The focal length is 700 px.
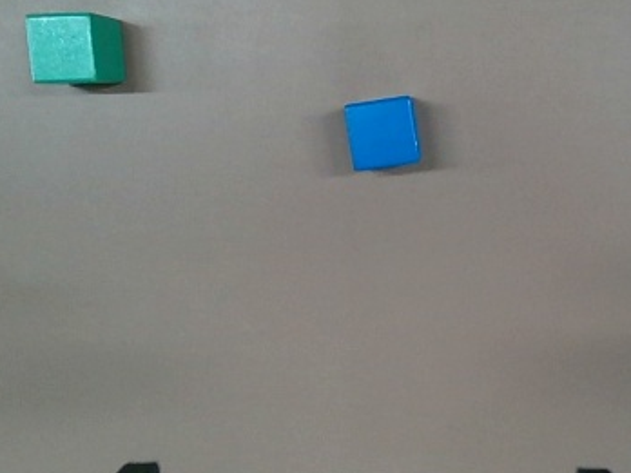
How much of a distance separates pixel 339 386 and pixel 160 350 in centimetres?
15.7

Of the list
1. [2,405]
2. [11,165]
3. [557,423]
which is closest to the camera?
[557,423]

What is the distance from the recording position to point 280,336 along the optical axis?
1.986ft

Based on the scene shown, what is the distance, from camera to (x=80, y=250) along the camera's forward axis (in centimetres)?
62.3

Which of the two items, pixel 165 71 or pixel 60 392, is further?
pixel 60 392

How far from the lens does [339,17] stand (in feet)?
1.81

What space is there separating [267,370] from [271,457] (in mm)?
80

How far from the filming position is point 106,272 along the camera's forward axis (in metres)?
0.62

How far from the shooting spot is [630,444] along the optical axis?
22.36 inches

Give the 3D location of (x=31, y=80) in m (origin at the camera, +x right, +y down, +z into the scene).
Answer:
(-0.226, -0.126, 0.603)

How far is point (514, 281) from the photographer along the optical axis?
562 millimetres

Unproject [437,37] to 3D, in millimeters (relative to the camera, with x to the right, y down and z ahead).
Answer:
(96, -156, 540)

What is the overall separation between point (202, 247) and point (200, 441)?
17.3cm

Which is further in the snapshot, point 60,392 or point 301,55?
point 60,392

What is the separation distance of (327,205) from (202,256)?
0.11 m

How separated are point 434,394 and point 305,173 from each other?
215 mm

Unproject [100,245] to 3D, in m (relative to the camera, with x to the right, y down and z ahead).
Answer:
(-0.176, 0.007, 0.619)

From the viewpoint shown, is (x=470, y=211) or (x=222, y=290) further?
(x=222, y=290)

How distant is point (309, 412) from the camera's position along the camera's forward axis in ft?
2.01

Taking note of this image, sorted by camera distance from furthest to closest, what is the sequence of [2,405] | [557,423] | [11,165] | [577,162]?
[2,405]
[11,165]
[557,423]
[577,162]

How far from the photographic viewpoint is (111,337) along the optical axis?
0.63 meters

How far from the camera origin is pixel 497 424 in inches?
23.04

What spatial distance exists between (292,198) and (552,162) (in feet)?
0.69
